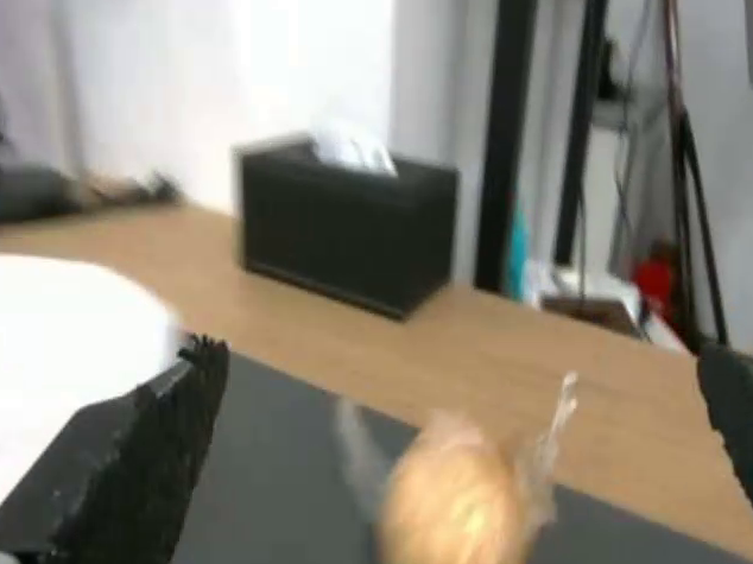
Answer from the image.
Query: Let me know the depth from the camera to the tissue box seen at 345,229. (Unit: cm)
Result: About 56.3 cm.
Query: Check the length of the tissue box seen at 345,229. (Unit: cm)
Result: Best guess, 22.6 cm.
